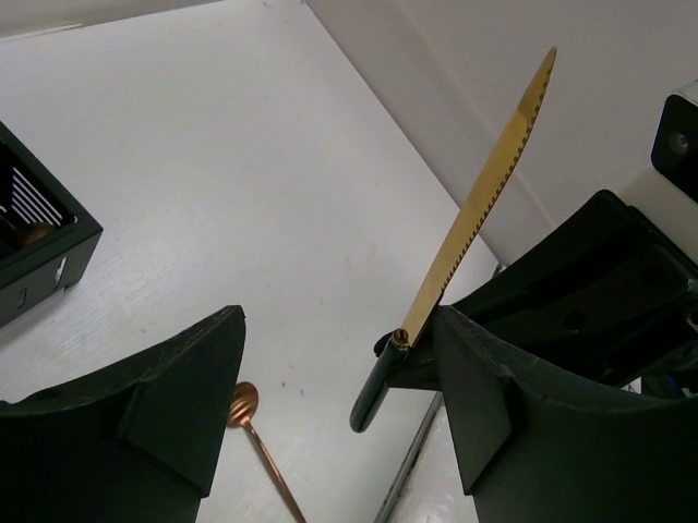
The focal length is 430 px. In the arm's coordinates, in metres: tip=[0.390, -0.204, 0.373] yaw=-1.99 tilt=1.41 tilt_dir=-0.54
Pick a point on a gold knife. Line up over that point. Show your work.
Gold knife: pixel (449, 260)
Spot straight below the gripper: (123, 425)
Offset right in the picture ~ 0.023 m
Offset up in the picture ~ 0.014 m
Picture right, in the arm's axes = (cos(yaw), sin(yaw)) = (cos(-1.99), sin(-1.99)) = (-0.407, -0.913)
Picture up, in the arm's axes = (-sin(yaw), cos(yaw)) = (0.913, -0.407)
Move = offset right * picture right + offset up * picture up = 0.023 * (-0.407, -0.913) + 0.014 * (0.913, -0.407) = (0.003, -0.027) m
New position = tip + move = (0.390, -0.204) + (0.003, -0.027) = (0.393, -0.231) m
Length of the move = sqrt(0.003**2 + (-0.027)**2) = 0.027 m
Lined up before the move (within 0.02 m)? 0.027 >= 0.02, so no
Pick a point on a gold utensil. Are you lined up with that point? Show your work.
Gold utensil: pixel (245, 397)
Spot straight below the gripper: (123, 425)
Offset right in the picture ~ 0.115 m
Offset up in the picture ~ 0.037 m
Picture right, in the arm's axes = (cos(yaw), sin(yaw)) = (cos(-1.99), sin(-1.99)) = (-0.407, -0.913)
Picture up, in the arm's axes = (-sin(yaw), cos(yaw)) = (0.913, -0.407)
Move = offset right * picture right + offset up * picture up = 0.115 * (-0.407, -0.913) + 0.037 * (0.913, -0.407) = (-0.013, -0.120) m
New position = tip + move = (0.390, -0.204) + (-0.013, -0.120) = (0.377, -0.324) m
Length of the move = sqrt((-0.013)**2 + (-0.120)**2) = 0.121 m
Lined up (within 0.02 m)? 0.121 >= 0.02, so no
